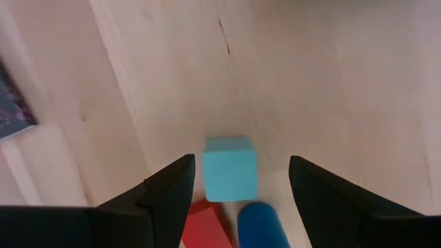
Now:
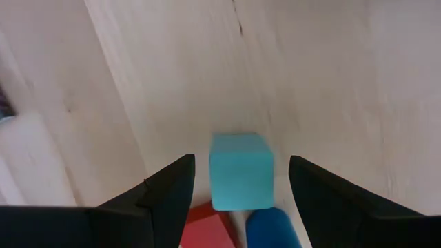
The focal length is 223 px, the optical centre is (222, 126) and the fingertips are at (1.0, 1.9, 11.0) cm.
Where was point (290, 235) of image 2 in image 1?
[277, 228]
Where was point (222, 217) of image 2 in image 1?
[215, 209]
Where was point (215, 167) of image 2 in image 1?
[208, 165]
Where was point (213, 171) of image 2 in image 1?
[206, 169]
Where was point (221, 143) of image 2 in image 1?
[213, 144]
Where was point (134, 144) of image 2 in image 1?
[138, 147]
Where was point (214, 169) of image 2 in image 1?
[207, 166]
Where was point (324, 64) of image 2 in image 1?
[299, 76]
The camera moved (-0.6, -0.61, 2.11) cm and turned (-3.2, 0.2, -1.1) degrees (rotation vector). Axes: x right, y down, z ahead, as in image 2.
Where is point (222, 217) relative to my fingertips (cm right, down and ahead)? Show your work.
Same point in image 1: (215, 209)
Lens distortion: small
Without the rotation = (215, 209) rotated by (3.2, -0.2, 1.1) degrees = (213, 195)
Shift in y = 195 - 217 = -22 px
Pixels from centre = 195 - 126 = 69 px
Depth = (focal length * move down - pixels from centre * move ahead) / shift = (223 * (-0.61) - 69 * 2.11) / (-22) = (-136.03 - 145.59) / (-22) = -281.62 / (-22) = 12.8 cm
Right of the camera = (x - centre x) * depth / focal length = (222 - 222) * 12.8 / 223 = 0.0 cm
Down from the camera = (y - centre y) * depth / focal length = (217 - 126) * 12.8 / 223 = 5.2 cm
Offset = (right, down, depth) - fingertips = (0.0, 5.2, 12.8) - (1.0, 1.9, 11.0) = (-1.0, 3.3, 1.8) cm
Would the fingertips close on that exact spot? no
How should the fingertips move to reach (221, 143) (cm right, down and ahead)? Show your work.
Same point in image 1: (213, 144)
Lens distortion: small
Without the rotation = (213, 144) rotated by (3.2, -0.2, 1.1) degrees = (212, 131)
Shift in y = 131 - 143 = -12 px
Pixels from centre = 131 - 126 = 5 px
Depth = (focal length * move down - pixels from centre * move ahead) / shift = (223 * (-0.61) - 5 * 2.11) / (-12) = (-136.03 - 10.55) / (-12) = -146.58 / (-12) = 12.2 cm
Right of the camera = (x - centre x) * depth / focal length = (221 - 222) * 12.2 / 223 = -0.1 cm
Down from the camera = (y - centre y) * depth / focal length = (143 - 126) * 12.2 / 223 = 0.9 cm
Offset = (right, down, depth) - fingertips = (-0.1, 0.9, 12.2) - (1.0, 1.9, 11.0) = (-1.1, -1.0, 1.2) cm
Would the fingertips close on that exact spot? maybe
